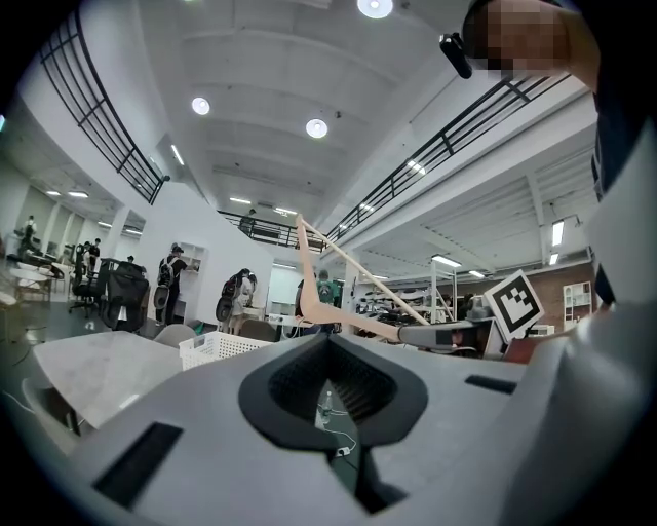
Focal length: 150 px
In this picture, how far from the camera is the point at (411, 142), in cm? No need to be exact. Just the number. 344
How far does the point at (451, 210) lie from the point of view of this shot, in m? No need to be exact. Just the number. 1.51
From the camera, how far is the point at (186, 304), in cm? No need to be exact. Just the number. 246
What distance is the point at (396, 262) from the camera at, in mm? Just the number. 4509
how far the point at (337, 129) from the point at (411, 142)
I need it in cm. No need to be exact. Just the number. 213
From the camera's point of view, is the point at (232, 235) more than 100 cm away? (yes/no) Yes.
